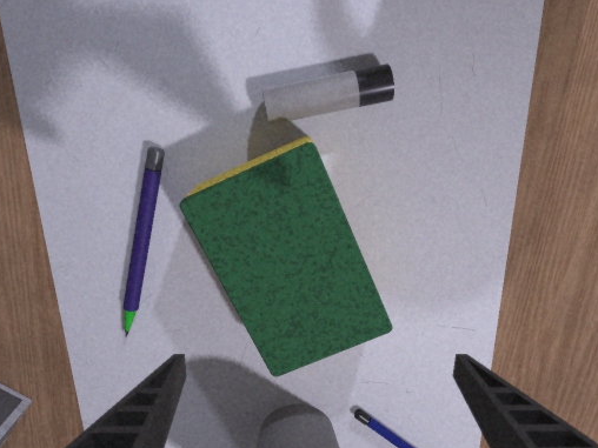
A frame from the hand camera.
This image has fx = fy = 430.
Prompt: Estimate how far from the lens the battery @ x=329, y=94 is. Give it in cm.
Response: about 21cm

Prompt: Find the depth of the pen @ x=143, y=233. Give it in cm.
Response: about 24cm

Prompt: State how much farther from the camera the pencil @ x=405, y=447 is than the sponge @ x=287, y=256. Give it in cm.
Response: about 8cm

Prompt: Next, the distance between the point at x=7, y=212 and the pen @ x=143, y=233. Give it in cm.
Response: about 8cm

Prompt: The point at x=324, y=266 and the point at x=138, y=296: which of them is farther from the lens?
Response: the point at x=138, y=296

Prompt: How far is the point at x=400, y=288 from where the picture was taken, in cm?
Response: about 26cm

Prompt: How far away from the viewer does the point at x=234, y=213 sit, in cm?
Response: about 21cm

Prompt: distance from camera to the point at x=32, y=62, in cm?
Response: about 22cm

